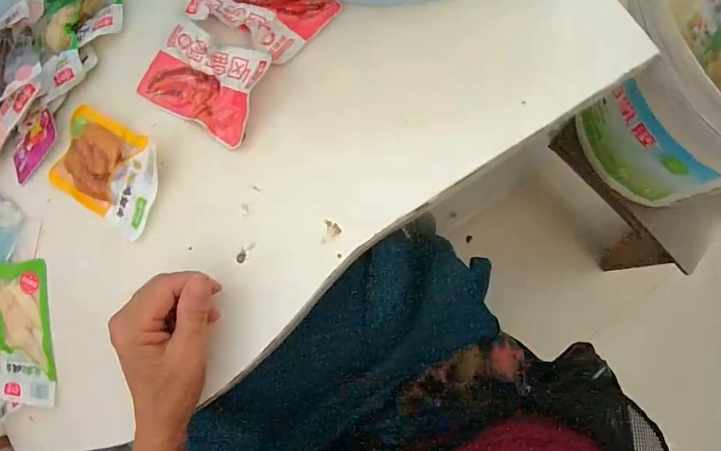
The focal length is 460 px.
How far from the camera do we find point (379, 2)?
34.1 centimetres

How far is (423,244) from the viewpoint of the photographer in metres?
0.484

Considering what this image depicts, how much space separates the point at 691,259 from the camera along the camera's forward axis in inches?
21.93

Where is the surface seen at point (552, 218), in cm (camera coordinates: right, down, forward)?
(40.1, -1.5, 89.7)

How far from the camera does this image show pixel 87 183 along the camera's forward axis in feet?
1.155

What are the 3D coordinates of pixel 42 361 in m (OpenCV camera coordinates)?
(-0.305, 0.125, 0.342)

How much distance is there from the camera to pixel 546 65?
32.0 centimetres

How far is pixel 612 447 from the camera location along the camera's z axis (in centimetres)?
35.6

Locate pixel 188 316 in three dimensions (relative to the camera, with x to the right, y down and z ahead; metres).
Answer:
(-0.116, 0.060, 0.287)

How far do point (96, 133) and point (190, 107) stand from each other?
0.099 meters

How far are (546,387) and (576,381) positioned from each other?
34 millimetres

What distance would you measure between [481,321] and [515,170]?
1.629 feet

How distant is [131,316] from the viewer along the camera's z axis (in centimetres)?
28.1

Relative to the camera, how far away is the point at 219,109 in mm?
339

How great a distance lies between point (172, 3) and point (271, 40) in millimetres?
117

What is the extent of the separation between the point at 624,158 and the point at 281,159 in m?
0.443

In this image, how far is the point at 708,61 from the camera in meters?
0.357
